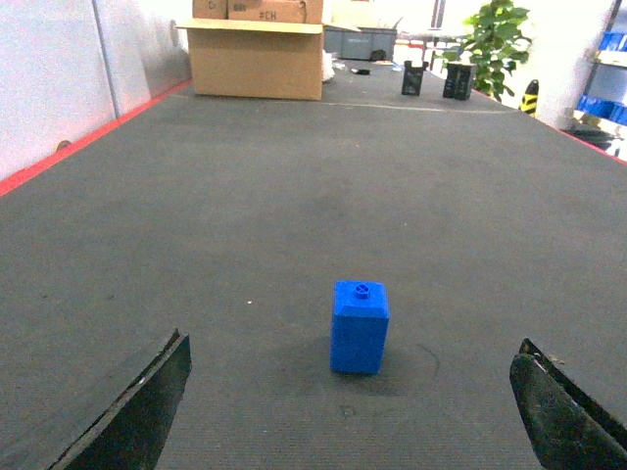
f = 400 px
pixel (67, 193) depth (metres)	0.657
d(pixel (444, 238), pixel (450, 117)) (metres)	0.860
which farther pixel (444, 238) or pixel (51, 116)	pixel (51, 116)
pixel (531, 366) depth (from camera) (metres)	0.095
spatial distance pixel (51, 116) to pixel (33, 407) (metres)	0.756
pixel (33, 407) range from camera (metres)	0.308
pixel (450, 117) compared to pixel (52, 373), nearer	pixel (52, 373)
